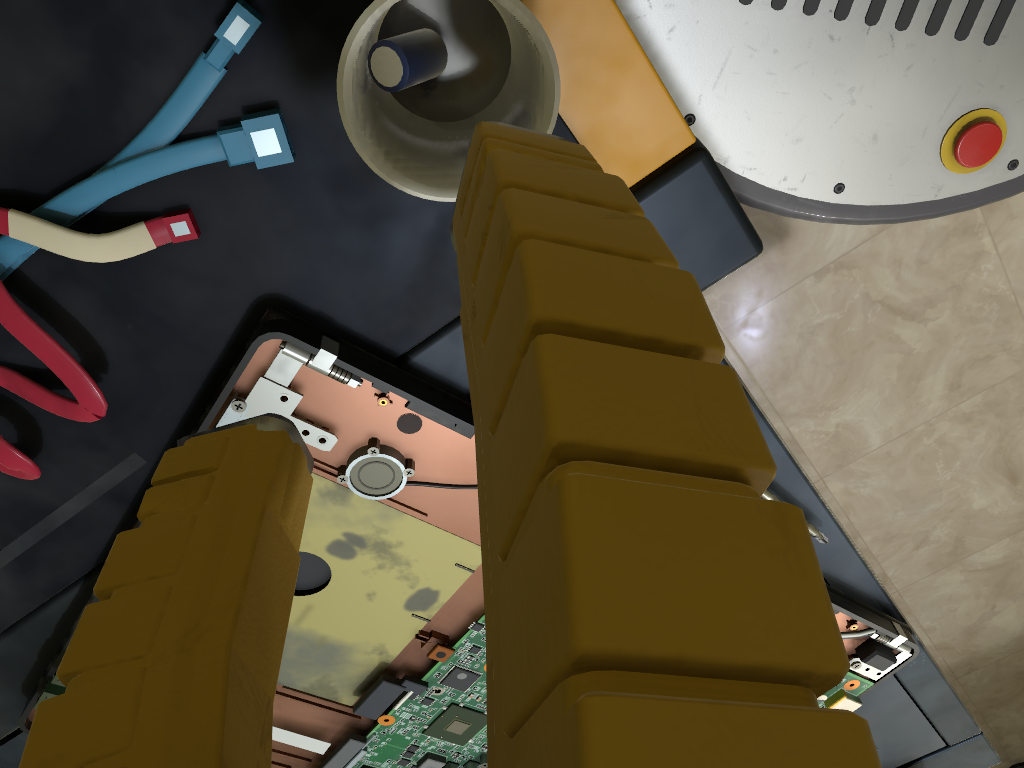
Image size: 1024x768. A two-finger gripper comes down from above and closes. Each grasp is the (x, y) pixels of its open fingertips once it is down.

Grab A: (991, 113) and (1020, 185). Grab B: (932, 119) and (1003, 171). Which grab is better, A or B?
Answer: B

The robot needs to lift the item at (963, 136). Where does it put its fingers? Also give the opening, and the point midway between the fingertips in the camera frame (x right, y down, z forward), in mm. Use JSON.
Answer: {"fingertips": [[944, 176], [1001, 105]], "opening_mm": 57, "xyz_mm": [331, -174, 592]}

